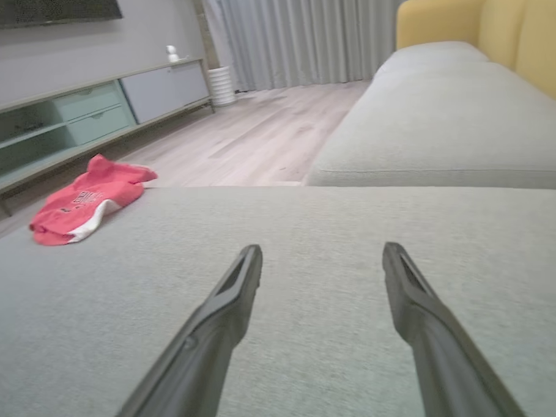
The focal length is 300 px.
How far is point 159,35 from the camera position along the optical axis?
2.902 meters

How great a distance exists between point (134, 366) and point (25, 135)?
2.098 m

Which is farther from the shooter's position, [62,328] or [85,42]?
[85,42]

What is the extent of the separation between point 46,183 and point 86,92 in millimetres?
651

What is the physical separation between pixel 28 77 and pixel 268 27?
2478mm

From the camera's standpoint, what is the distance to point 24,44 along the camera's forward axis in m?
2.019

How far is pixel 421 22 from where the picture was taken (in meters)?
2.247

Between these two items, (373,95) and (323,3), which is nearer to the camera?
(373,95)

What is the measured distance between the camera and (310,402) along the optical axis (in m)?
0.165

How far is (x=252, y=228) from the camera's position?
0.342 meters

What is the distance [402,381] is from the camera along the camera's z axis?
159 millimetres

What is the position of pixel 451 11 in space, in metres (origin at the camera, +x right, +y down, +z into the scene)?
(1.261, -1.446, 2.106)

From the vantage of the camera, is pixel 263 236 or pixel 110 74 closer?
pixel 263 236

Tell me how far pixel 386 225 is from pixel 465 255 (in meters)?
0.080

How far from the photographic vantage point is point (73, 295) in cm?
31.2

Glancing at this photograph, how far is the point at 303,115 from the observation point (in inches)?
95.01

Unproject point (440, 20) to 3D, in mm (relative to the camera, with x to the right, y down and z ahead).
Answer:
(1209, -1410, 2169)

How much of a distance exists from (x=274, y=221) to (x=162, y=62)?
10.044 feet

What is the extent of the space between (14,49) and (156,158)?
0.993 m

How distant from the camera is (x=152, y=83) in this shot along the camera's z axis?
2483mm

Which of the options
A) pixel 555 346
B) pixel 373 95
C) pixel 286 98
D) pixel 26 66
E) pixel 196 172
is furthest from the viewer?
pixel 286 98

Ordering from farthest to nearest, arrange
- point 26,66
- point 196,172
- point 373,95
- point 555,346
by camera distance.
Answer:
point 26,66 → point 196,172 → point 373,95 → point 555,346

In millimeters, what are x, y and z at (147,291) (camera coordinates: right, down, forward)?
(-119, 76, 288)
